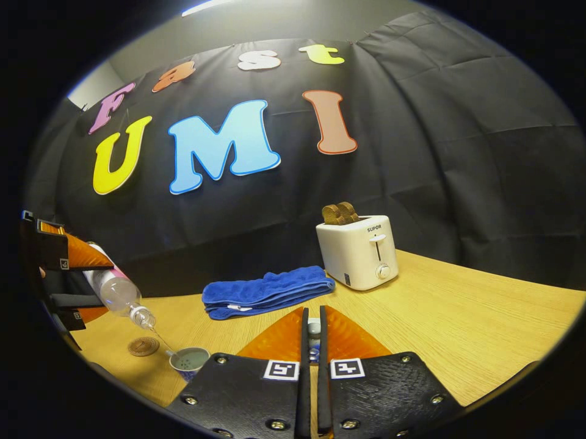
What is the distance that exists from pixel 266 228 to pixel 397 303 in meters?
0.439

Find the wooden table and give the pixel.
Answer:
(469, 329)

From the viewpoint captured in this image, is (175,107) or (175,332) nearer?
(175,332)

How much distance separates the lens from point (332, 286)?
1.369 ft

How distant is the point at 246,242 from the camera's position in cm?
59.2

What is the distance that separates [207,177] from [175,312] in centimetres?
48.2

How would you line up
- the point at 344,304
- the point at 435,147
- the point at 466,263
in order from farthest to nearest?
the point at 435,147 > the point at 466,263 > the point at 344,304

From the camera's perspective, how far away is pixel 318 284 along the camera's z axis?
16.60 inches

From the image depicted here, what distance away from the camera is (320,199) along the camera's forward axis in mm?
629

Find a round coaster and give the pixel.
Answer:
[143,346]

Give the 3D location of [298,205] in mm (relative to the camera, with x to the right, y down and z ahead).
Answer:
(18, -52, 617)

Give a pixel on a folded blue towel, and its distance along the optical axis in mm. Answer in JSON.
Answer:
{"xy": [265, 291], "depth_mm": 446}

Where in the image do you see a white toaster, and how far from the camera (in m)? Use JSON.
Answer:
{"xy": [356, 251], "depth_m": 0.369}

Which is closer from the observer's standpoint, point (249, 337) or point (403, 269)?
point (249, 337)

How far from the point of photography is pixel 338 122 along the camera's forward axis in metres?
0.645

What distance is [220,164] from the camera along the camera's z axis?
57.9 cm

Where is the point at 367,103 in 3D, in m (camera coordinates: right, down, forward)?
(0.300, -0.562, 0.646)

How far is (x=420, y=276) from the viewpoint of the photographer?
13.64 inches

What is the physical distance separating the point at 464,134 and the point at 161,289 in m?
1.179

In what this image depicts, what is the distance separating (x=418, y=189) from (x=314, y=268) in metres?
0.459

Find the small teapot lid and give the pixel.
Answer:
(314, 332)

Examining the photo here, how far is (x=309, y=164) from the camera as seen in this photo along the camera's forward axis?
0.621 metres
